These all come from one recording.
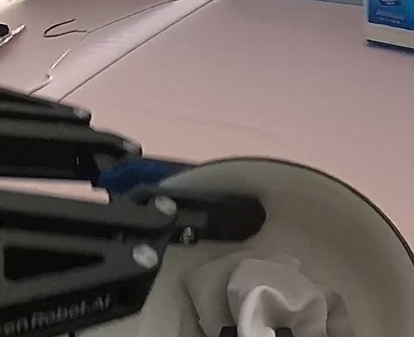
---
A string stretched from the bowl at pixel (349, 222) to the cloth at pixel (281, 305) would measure 3.5 cm.
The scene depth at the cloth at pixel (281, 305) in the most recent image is 13.1 cm.
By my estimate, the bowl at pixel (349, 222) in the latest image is 14.3 cm from the camera.
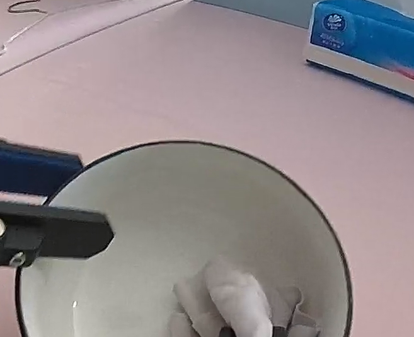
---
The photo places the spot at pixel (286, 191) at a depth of 15.2 cm.
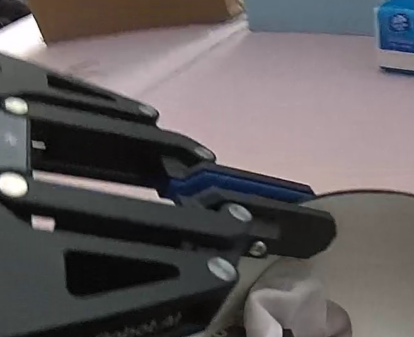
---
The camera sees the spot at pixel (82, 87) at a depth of 16.2 cm.
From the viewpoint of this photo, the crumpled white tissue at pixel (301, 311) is 13.1 cm away.
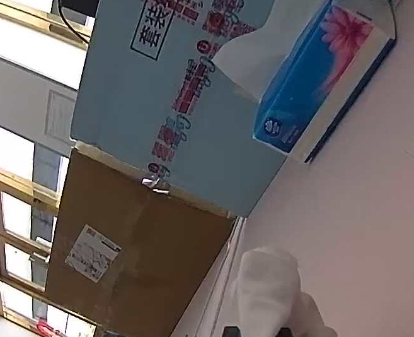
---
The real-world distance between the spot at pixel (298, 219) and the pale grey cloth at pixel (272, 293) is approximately 27.6 cm.
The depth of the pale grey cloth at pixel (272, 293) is 13.3 cm.
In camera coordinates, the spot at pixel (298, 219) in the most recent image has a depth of 40.2 cm.
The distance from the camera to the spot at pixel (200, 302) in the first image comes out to 14.5 cm.
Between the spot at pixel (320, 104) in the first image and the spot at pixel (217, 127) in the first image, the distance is 7.6 cm.
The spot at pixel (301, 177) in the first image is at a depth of 14.6 cm.
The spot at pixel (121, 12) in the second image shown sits 54.8 cm from the camera.
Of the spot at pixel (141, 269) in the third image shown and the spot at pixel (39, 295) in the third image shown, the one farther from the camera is the spot at pixel (141, 269) in the third image shown.
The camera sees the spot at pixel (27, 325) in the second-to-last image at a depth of 6.9 cm.
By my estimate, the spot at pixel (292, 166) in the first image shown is 14.6 cm from the camera.
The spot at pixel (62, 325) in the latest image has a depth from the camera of 483.0 cm.
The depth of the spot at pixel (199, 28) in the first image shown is 48.9 cm.
